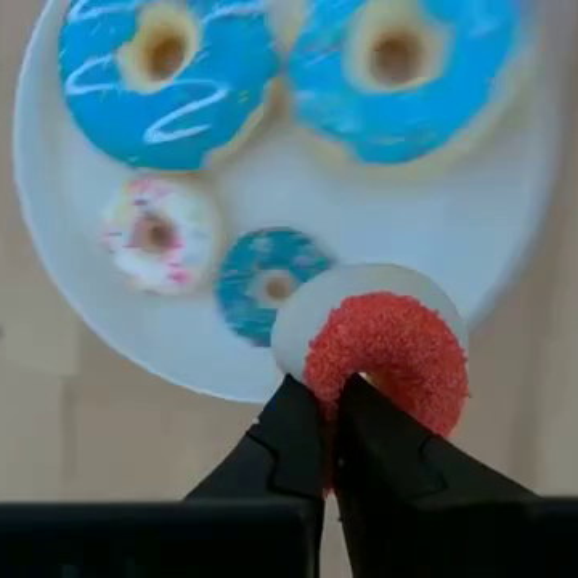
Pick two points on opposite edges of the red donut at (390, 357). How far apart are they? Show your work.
True size ≈ 3.1 cm
Edges: (310, 349), (465, 371)
Size in the image = sqrt((465 - 310)^2 + (371 - 349)^2) = 157 px
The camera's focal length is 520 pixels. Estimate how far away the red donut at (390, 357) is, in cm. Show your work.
Depth = focal length * true size / size in the image = 520 * 3.1 / 157 = 10.3 cm
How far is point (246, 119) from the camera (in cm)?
18.1
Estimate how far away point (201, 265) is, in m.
0.202
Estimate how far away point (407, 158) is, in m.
0.185
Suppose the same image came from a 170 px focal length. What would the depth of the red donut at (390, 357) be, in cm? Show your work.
Depth = focal length * true size / size in the image = 170 * 3.1 / 157 = 3.4 cm
